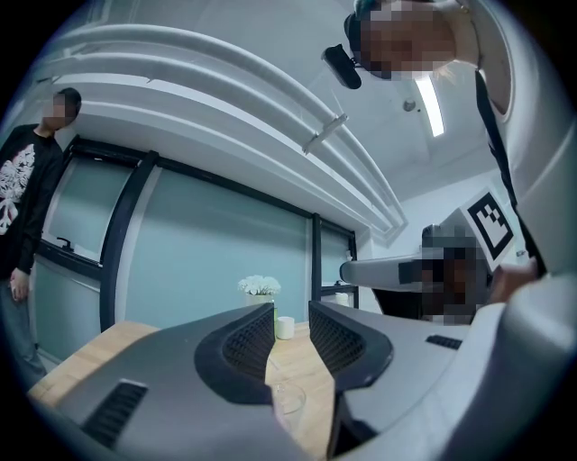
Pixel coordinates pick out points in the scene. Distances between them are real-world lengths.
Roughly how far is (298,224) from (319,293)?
0.770m

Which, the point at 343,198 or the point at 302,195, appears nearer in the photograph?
the point at 302,195

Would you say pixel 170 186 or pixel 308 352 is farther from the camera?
pixel 170 186

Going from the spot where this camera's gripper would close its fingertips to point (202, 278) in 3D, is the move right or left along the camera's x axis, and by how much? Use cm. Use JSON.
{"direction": "left", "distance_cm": 60.5}

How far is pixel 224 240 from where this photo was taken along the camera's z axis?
968mm

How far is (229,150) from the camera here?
790 millimetres

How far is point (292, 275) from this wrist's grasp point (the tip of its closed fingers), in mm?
1216

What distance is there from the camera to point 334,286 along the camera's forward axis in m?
1.492

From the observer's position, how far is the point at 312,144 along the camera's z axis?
2.970ft

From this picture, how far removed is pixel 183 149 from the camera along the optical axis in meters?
0.696

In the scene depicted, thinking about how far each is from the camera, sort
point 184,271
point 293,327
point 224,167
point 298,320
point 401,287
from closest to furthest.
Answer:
point 401,287 → point 293,327 → point 184,271 → point 224,167 → point 298,320

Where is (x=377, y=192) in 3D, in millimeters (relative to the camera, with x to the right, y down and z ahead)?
(1117, -502, 1523)

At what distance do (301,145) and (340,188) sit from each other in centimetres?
70.5

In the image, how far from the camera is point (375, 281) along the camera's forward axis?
4.19 inches

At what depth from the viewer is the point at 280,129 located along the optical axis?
80.4 cm

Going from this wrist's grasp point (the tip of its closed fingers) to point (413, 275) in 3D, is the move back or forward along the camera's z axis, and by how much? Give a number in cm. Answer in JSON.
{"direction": "back", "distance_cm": 2.5}

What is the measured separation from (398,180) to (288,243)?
9.743 ft

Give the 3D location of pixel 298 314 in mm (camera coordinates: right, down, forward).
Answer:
(88, 818, 1202)

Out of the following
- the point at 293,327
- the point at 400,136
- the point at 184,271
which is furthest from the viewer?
the point at 400,136

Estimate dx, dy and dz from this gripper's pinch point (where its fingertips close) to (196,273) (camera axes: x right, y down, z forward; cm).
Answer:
(-64.2, 23.1, 67.9)

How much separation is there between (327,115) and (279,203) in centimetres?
86.6

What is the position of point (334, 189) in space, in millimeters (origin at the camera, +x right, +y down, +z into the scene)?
(501, -467, 1429)

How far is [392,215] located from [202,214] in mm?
2528

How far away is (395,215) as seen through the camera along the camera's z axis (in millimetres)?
1923

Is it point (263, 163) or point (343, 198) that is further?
point (343, 198)

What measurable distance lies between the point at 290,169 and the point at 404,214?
2.033 meters

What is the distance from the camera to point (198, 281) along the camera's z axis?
78.5cm
